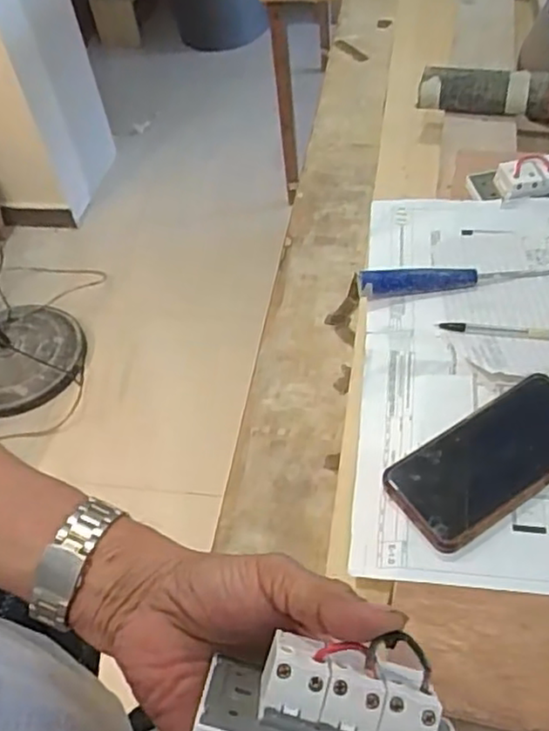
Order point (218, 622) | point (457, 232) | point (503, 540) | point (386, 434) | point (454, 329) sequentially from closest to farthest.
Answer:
point (218, 622), point (503, 540), point (386, 434), point (454, 329), point (457, 232)

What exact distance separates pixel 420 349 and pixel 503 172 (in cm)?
26.4

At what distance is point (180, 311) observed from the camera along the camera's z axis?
7.309 feet

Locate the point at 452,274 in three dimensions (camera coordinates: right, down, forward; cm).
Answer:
(17.0, -8.6, 62.3)

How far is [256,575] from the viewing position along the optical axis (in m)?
0.312

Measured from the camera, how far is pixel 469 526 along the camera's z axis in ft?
1.492

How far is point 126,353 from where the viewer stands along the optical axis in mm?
2187

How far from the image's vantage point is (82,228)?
2.410 meters

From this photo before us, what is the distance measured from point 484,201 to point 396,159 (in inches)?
9.97

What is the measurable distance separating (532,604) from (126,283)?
6.597ft

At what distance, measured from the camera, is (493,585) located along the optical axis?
43.5 centimetres

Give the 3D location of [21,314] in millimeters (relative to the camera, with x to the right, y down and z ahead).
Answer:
(-788, -160, 2085)

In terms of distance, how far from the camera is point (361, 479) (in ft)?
1.653

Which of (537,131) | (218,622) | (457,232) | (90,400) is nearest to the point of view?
(218,622)

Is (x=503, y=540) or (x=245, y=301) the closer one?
(x=503, y=540)

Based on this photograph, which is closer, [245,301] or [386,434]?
[386,434]

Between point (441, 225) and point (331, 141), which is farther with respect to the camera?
point (331, 141)

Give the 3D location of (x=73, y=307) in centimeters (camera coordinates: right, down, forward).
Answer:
(-66.9, -19.4, 222.5)

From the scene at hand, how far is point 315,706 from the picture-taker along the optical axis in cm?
26.4

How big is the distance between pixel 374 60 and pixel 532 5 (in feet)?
1.352

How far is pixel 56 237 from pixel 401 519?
2.174 metres

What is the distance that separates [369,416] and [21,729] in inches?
13.73

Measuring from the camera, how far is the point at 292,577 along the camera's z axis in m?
0.304
